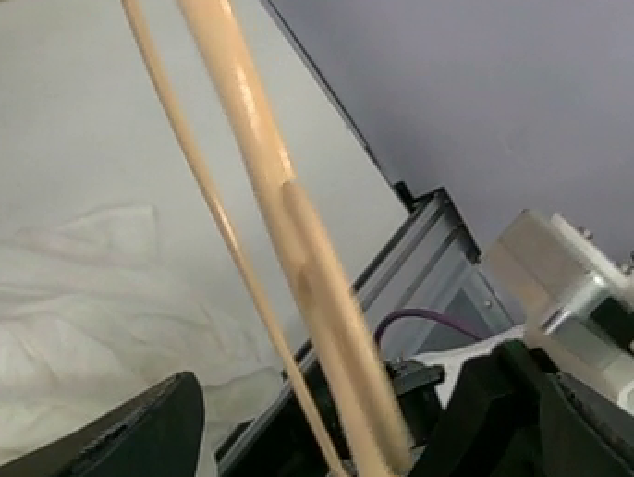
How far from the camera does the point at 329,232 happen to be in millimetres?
687

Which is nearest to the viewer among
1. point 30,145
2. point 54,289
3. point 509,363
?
point 509,363

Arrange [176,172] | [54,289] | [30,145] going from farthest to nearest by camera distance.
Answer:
[176,172] > [30,145] > [54,289]

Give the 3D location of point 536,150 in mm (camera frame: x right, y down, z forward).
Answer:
(216, -86, 705)

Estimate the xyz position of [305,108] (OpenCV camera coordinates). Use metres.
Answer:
(-0.009, -0.123, 0.717)

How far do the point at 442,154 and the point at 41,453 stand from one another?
0.70m

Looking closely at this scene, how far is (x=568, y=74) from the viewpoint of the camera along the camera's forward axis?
647 millimetres

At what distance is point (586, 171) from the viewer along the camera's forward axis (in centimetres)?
68.6

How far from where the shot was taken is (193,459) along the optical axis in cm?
14.5

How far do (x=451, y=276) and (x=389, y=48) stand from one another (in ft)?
0.80

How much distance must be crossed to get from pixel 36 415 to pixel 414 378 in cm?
23.5

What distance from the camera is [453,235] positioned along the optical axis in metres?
0.80

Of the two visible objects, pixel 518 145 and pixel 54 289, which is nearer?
pixel 54 289

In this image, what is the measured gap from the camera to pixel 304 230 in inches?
7.83

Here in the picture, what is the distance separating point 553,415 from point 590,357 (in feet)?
0.25

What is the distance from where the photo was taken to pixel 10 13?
555mm

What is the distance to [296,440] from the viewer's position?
57.8 centimetres

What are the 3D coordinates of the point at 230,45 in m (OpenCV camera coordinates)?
(-0.022, -0.050, 0.200)

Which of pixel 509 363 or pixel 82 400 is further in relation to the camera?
pixel 82 400

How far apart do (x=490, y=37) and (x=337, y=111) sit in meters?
0.19

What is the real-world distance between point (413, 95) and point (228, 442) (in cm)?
39.6

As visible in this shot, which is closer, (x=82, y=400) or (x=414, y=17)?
(x=82, y=400)

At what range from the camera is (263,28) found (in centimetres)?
71.2
